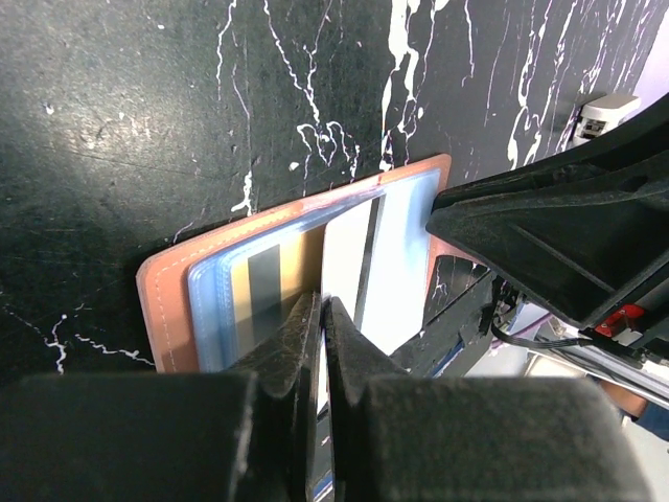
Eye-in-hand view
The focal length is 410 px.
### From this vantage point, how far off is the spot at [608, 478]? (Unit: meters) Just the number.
0.029

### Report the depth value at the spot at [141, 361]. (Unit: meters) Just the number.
0.116

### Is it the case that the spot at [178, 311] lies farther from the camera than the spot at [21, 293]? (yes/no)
Yes

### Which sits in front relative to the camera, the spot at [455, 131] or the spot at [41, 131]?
spot at [41, 131]

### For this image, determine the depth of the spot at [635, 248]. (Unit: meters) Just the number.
0.157

